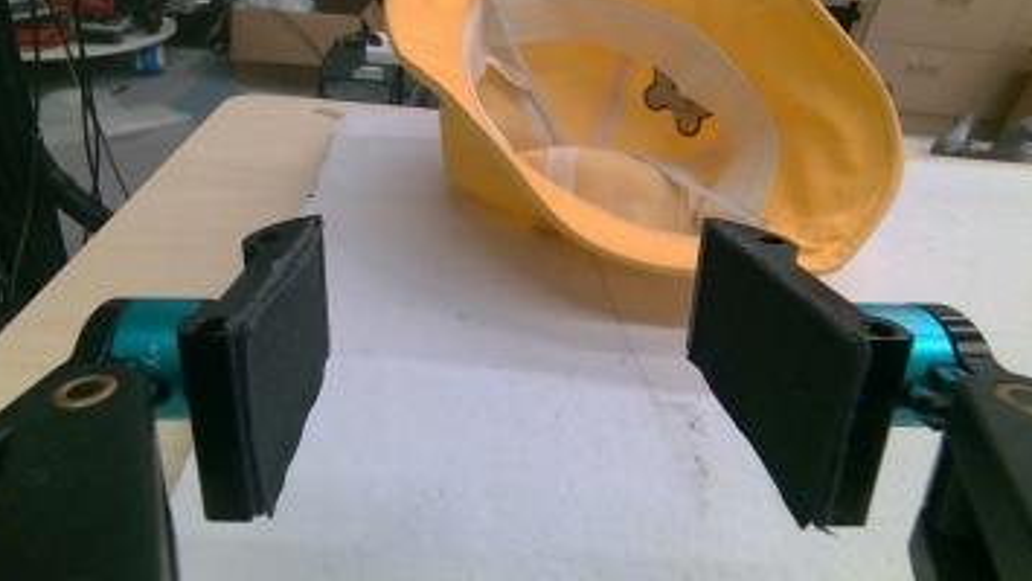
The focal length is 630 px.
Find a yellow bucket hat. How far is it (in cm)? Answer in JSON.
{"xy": [667, 100], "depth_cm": 35.5}
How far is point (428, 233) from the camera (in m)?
0.291
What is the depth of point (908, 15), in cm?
249.8
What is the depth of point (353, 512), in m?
0.162
